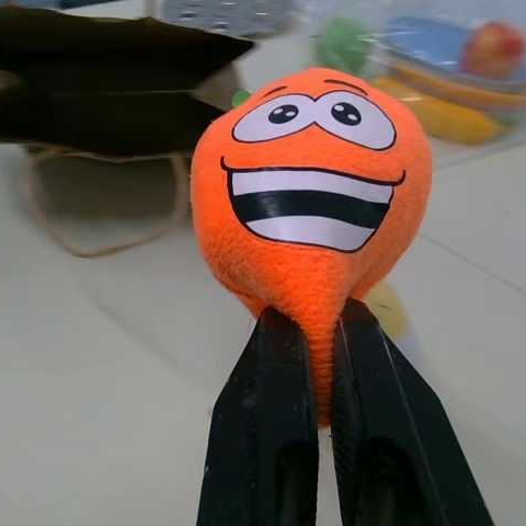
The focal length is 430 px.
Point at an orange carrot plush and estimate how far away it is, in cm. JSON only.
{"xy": [311, 175], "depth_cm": 9.2}
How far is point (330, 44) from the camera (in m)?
0.53
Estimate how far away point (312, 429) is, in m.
0.06
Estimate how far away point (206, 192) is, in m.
0.10
